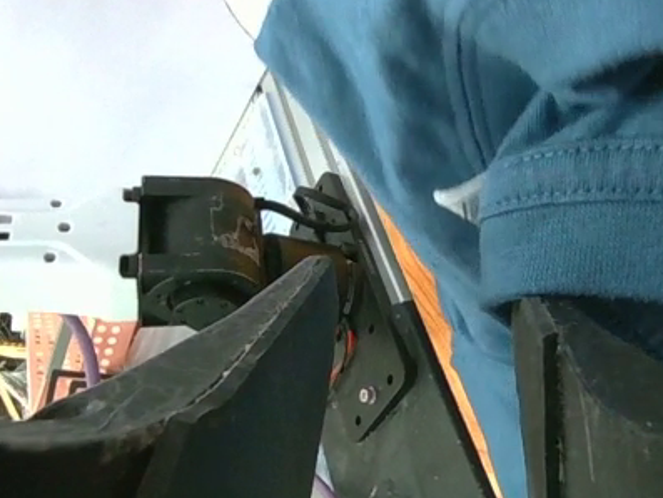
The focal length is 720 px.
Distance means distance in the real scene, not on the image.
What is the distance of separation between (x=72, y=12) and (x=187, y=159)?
18.9 centimetres

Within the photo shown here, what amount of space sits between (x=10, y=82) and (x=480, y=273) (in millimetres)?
649

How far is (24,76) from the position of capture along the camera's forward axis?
680 mm

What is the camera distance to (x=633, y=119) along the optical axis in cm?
10.4

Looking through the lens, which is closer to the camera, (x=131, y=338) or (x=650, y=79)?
(x=650, y=79)

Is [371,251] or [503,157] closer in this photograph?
[503,157]

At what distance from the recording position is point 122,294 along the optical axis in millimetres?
414

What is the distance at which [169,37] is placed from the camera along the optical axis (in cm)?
68.1

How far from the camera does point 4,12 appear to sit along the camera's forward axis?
0.636m

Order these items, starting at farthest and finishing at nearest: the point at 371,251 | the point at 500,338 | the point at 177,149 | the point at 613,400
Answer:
the point at 177,149 > the point at 371,251 > the point at 500,338 > the point at 613,400

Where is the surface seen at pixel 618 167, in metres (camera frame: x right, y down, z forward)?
(0.044, -0.012, 0.104)

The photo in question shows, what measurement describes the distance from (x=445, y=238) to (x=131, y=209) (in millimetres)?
321

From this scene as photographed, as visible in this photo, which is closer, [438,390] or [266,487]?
[266,487]

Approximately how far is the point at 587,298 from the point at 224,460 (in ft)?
0.205

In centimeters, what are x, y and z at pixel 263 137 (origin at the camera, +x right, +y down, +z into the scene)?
(-6.3, -10.7, 69.7)

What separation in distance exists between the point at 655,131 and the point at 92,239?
0.356m

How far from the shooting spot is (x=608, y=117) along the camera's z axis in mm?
105

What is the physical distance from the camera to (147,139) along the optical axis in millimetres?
755

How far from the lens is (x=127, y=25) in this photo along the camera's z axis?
26.16 inches

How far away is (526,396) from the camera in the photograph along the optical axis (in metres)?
0.111

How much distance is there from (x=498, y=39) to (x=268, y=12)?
0.156 ft

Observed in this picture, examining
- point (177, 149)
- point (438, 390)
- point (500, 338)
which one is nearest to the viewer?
point (500, 338)

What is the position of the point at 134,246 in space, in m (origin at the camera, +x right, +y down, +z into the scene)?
(-0.105, -0.002, 0.413)
